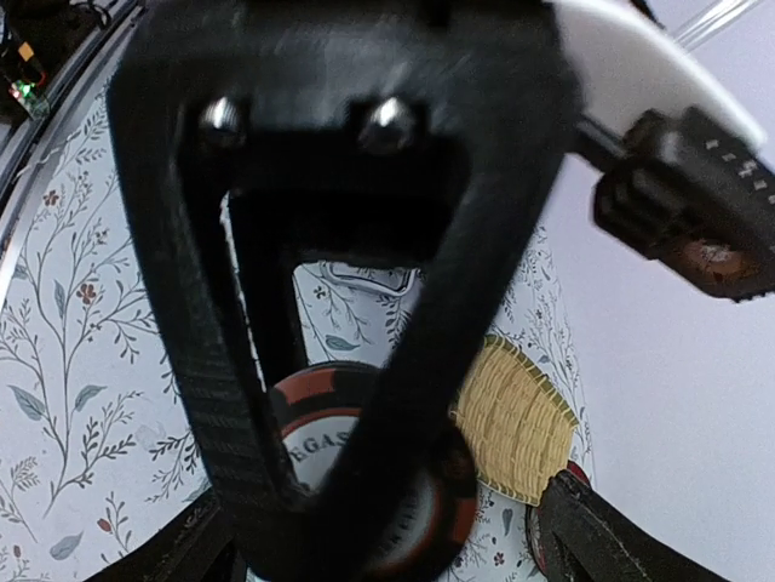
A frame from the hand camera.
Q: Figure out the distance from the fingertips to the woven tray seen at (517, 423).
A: About 15.6 inches from the woven tray.
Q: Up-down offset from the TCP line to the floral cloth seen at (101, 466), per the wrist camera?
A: About 4.4 inches down.
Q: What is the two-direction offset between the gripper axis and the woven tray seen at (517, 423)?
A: Go 5.9 inches to the right and 9.6 inches down.
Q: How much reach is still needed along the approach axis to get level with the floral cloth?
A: Approximately 3.2 inches.
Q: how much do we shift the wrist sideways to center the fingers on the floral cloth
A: From here, 7.7 inches to the left.
